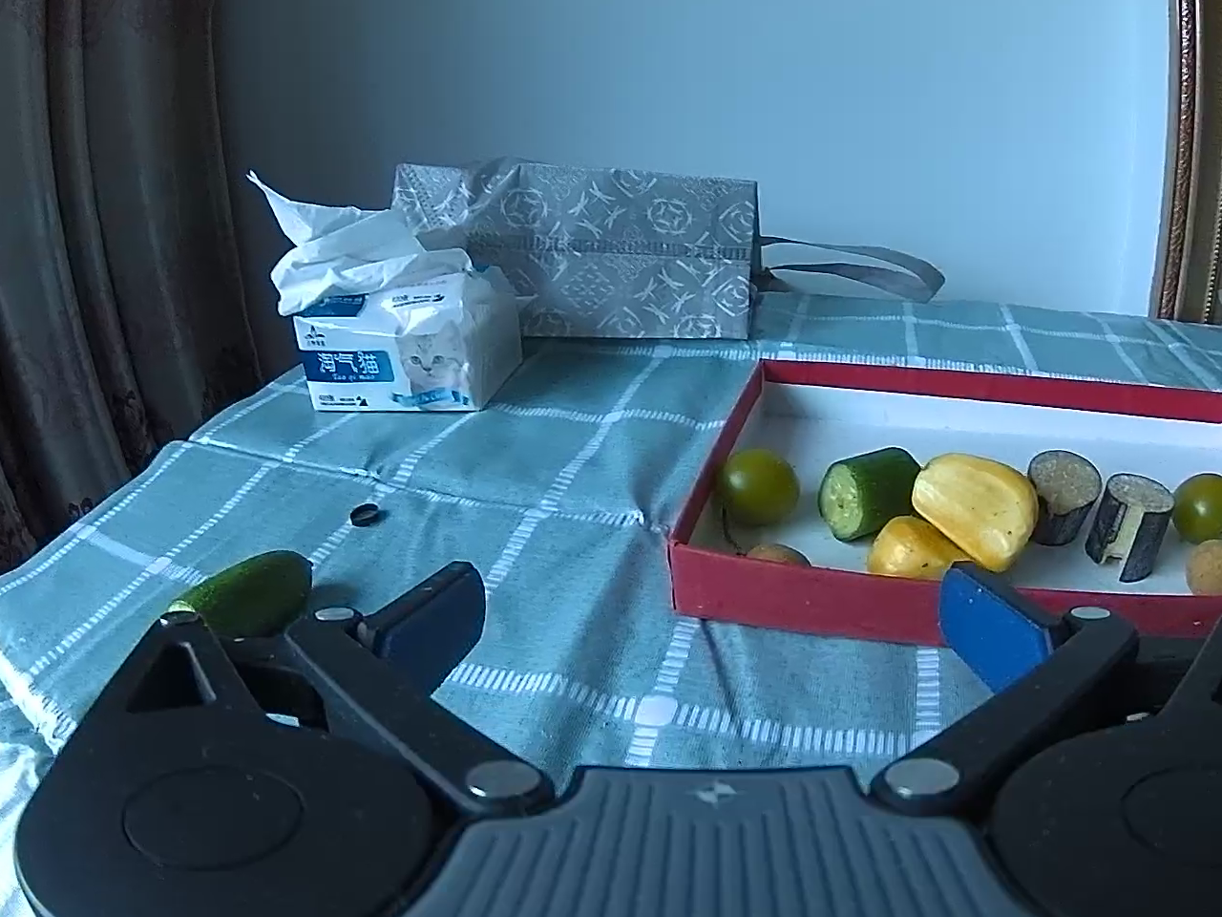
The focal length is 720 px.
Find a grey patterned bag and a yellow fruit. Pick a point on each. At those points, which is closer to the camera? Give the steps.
Grey patterned bag: at (613, 254), depth: about 52.1 cm
Yellow fruit: at (984, 504), depth: about 25.4 cm
Compare the depths: 25.4 < 52.1
Closer to the camera: yellow fruit
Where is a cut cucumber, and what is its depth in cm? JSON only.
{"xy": [862, 492], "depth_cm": 29.3}
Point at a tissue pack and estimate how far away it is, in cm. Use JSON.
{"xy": [432, 345], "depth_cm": 40.9}
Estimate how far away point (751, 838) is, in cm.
5.3
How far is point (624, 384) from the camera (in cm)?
46.9
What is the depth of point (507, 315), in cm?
47.0
